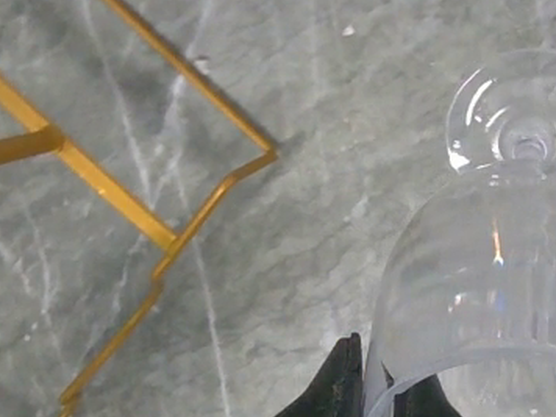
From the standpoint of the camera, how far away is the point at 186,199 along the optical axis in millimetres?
377

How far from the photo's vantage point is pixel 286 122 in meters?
0.344

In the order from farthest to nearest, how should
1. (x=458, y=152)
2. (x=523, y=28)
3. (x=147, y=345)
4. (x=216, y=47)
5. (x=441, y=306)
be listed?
(x=147, y=345)
(x=216, y=47)
(x=458, y=152)
(x=523, y=28)
(x=441, y=306)

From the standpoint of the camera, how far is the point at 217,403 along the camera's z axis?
0.409 metres

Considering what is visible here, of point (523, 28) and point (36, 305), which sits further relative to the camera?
point (36, 305)

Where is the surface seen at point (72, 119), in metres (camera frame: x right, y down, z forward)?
(-0.104, -0.045, 0.387)

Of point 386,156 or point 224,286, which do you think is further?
point 224,286

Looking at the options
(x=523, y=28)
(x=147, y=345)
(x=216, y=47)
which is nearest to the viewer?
(x=523, y=28)

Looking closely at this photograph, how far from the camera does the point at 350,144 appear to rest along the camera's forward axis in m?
0.336

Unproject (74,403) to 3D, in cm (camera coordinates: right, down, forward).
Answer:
(-12.5, 12.3, 44.5)

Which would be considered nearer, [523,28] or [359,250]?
[523,28]

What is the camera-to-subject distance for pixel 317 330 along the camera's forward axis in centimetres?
37.2

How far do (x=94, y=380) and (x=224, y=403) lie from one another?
85mm

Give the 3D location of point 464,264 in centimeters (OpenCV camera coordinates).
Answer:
(3.6, 1.1, 12.8)

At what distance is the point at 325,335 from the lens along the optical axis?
0.370 meters

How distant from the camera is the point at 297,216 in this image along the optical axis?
35.6 cm

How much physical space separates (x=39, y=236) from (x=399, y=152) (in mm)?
216

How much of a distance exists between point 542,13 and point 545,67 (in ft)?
0.076

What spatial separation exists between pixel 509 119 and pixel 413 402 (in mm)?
234

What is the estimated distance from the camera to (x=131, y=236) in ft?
1.298

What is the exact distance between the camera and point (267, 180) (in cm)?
35.7

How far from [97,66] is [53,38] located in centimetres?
2.6

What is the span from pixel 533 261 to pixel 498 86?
0.198m
